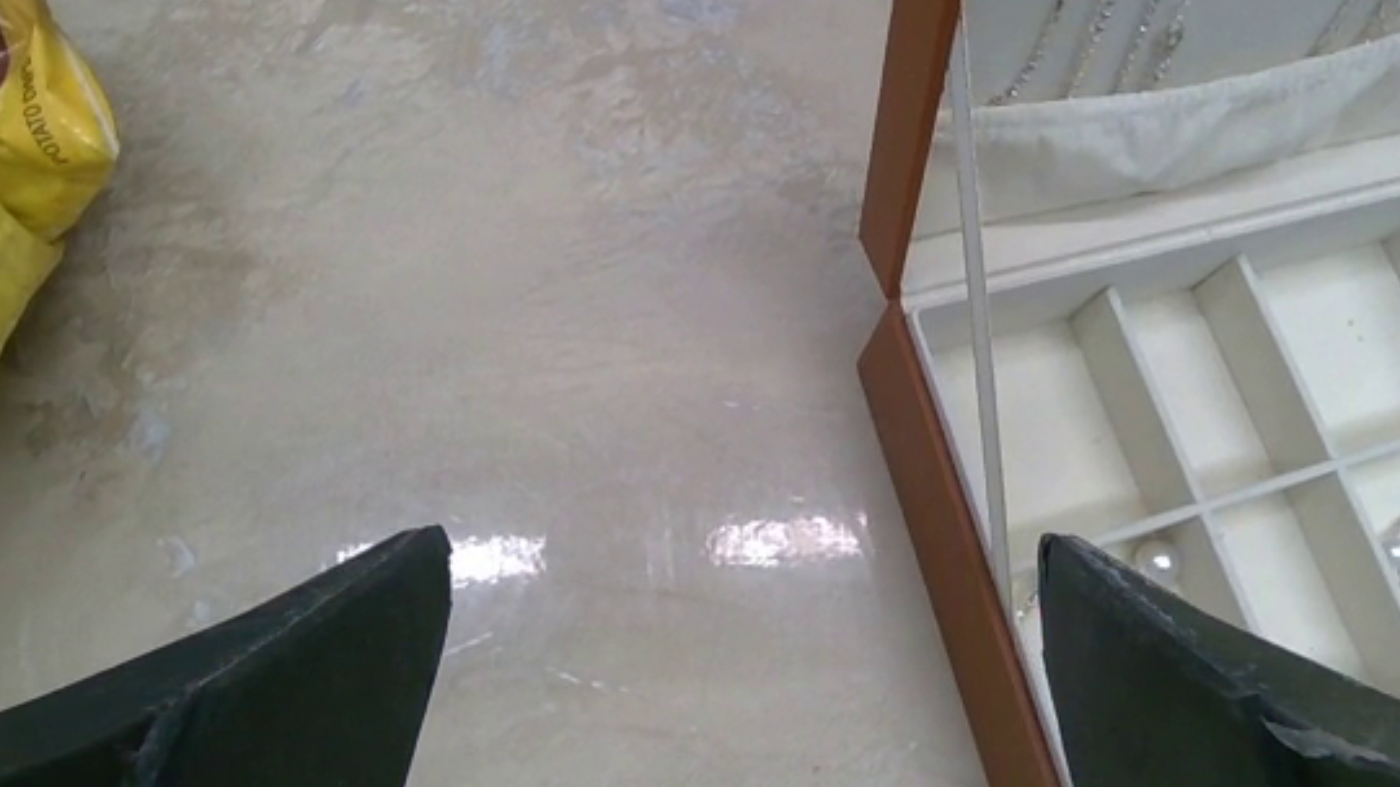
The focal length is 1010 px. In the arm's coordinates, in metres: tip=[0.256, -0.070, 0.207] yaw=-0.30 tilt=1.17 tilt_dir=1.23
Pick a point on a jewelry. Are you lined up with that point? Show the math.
Jewelry: pixel (1396, 547)
Spot straight below the gripper: (703, 648)
Offset right in the image ~ 0.251 m
Offset up in the image ~ 0.037 m
Image right, in the arm's axes = (cos(yaw), sin(yaw)) = (cos(-0.30), sin(-0.30)) = (0.955, -0.296)
Image up, in the arm's axes = (-sin(yaw), cos(yaw)) = (0.296, 0.955)
Move = offset right * image right + offset up * image up = 0.251 * (0.955, -0.296) + 0.037 * (0.296, 0.955) = (0.251, -0.039) m
New position = tip + move = (0.256, -0.070) + (0.251, -0.039) = (0.507, -0.109) m
Distance to move = sqrt(0.251**2 + (-0.039)**2) = 0.254 m
Lined up (within 0.02 m)? 0.254 >= 0.02, so no
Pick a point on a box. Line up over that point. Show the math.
Box: pixel (1225, 311)
Spot straight below the gripper: (703, 648)
Offset right in the image ~ 0.186 m
Offset up in the image ~ 0.119 m
Image right, in the arm's axes = (cos(yaw), sin(yaw)) = (cos(-0.30), sin(-0.30)) = (0.955, -0.296)
Image up, in the arm's axes = (-sin(yaw), cos(yaw)) = (0.296, 0.955)
Move = offset right * image right + offset up * image up = 0.186 * (0.955, -0.296) + 0.119 * (0.296, 0.955) = (0.213, 0.059) m
New position = tip + move = (0.256, -0.070) + (0.213, 0.059) = (0.469, -0.011) m
Distance to move = sqrt(0.213**2 + 0.059**2) = 0.221 m
Lined up before the move (within 0.02 m)? 0.221 >= 0.02, so no
